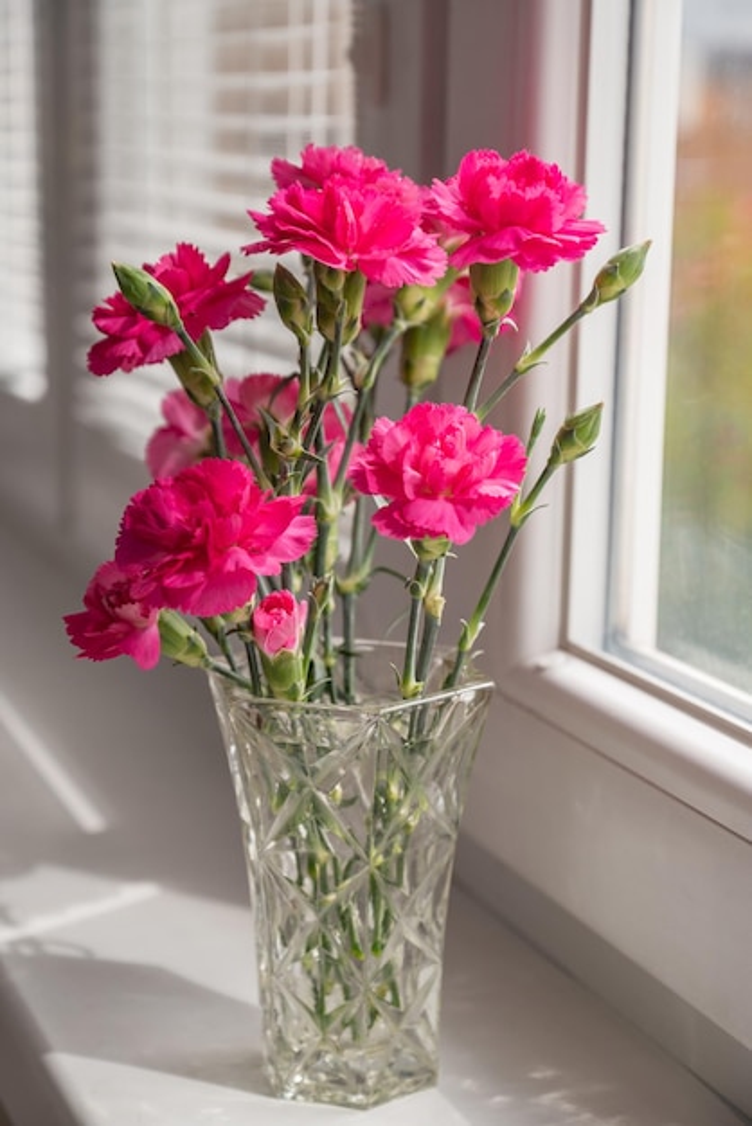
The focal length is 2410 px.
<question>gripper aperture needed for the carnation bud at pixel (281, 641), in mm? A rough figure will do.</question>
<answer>about 15 mm</answer>
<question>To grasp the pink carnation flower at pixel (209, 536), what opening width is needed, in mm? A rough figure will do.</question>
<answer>about 61 mm</answer>
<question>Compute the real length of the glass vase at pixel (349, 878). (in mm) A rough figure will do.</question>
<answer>about 155 mm</answer>
